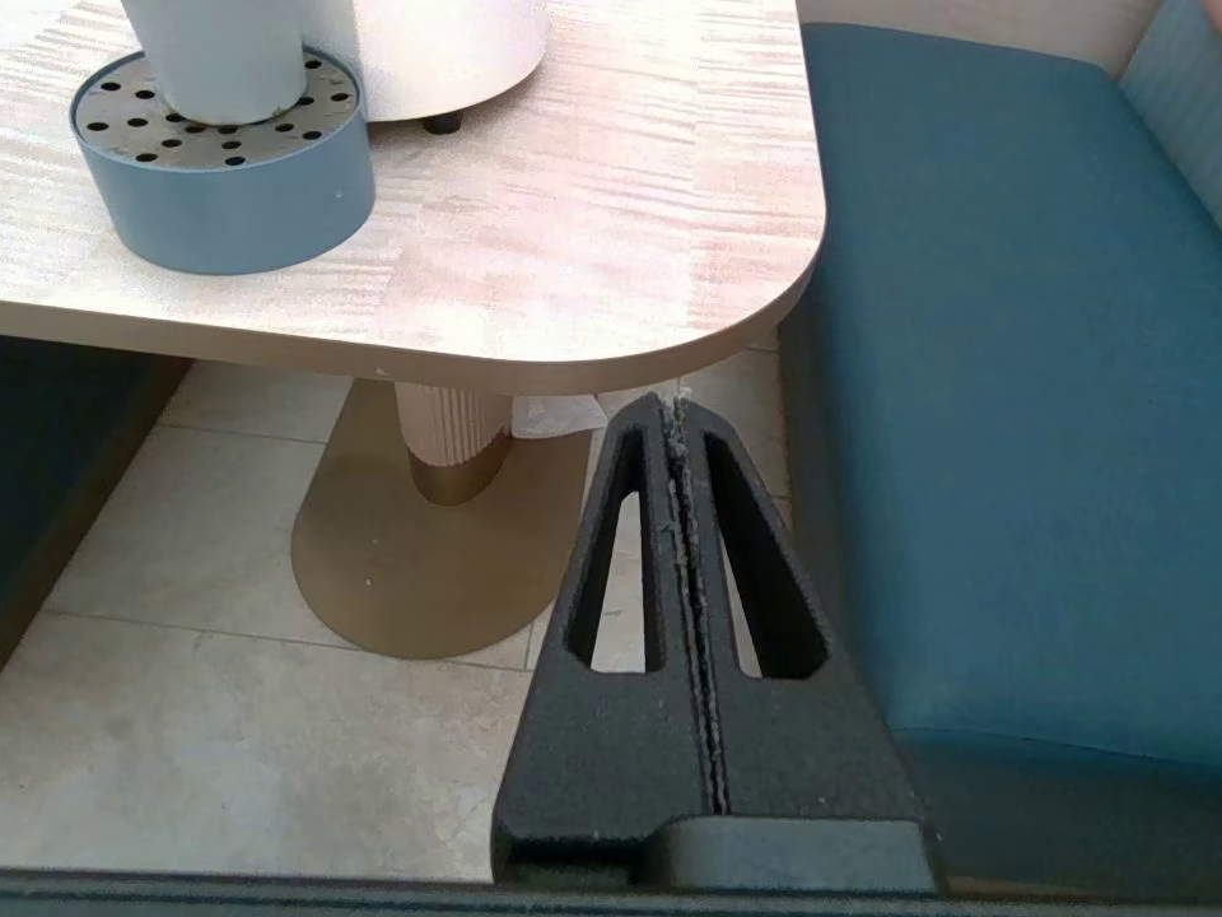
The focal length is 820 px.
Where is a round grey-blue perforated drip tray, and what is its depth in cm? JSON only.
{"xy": [234, 199], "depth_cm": 33.4}
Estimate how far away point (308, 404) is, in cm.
130.7
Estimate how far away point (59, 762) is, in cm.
93.7
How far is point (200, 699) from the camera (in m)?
0.995
